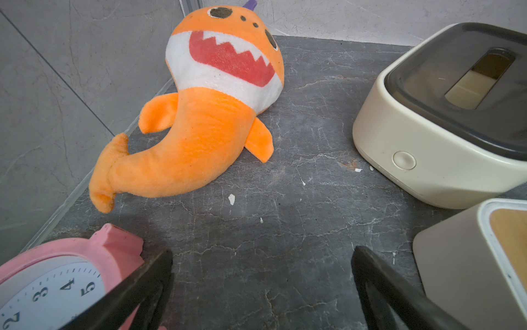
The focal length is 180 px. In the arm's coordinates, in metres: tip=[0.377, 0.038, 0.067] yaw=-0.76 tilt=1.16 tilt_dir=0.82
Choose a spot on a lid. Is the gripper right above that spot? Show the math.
Lid: at (460, 81)
Going straight down, the gripper lands at: (265, 279)
Gap right in the picture: about 0.166 m
Gap up in the picture: about 0.122 m
Picture right, in the arm's axes = (cos(yaw), sin(yaw)) = (cos(-0.76), sin(-0.76)) = (0.725, -0.689)
Picture up, in the arm's axes = (-sin(yaw), cos(yaw)) = (0.689, 0.725)
Move = gap right * picture right + gap up * picture up = 0.166 * (0.725, -0.689) + 0.122 * (0.689, 0.725) = (0.204, -0.026) m
Target = tip + move = (0.377, 0.038) + (0.204, -0.026) = (0.581, 0.012) m
Distance to move = sqrt(0.204^2 + (-0.026)^2) = 0.206 m
Lined up (within 0.02 m)? 0.206 >= 0.02, so no
